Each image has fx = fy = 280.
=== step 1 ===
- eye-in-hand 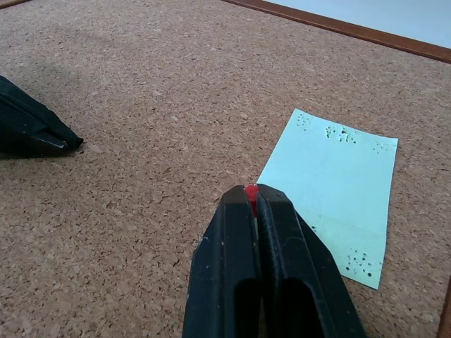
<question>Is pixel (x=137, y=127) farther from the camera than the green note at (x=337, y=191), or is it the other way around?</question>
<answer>pixel (x=137, y=127)</answer>
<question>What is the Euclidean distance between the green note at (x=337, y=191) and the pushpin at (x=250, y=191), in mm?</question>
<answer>41</answer>
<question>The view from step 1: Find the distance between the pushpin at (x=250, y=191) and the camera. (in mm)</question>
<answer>96</answer>
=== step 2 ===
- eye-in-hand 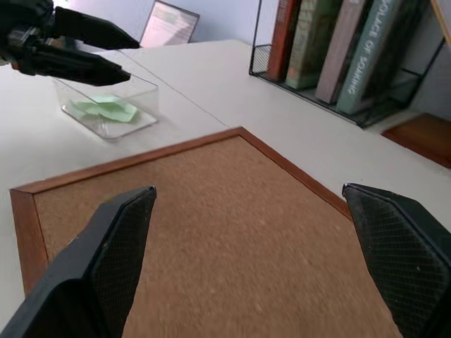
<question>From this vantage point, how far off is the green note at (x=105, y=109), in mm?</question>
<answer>403</answer>
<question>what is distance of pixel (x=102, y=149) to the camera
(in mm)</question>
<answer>363</answer>
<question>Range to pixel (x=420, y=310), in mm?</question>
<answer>63</answer>
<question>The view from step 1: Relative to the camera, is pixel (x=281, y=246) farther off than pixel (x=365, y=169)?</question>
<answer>No.</answer>
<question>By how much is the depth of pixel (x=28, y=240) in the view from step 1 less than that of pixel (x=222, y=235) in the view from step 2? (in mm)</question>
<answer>151</answer>
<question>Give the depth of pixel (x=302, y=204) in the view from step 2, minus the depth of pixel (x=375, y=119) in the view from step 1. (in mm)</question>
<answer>151</answer>
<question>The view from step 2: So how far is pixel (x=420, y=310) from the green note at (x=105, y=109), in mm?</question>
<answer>420</answer>
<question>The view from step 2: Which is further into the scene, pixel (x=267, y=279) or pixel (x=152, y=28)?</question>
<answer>pixel (x=152, y=28)</answer>
